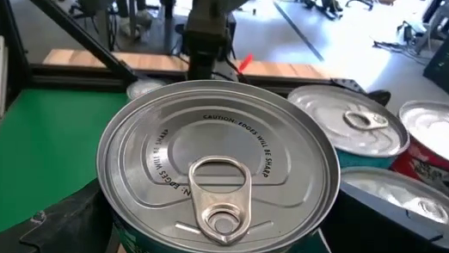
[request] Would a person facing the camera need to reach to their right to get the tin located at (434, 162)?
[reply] No
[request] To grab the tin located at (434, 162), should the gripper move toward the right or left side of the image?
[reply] Right
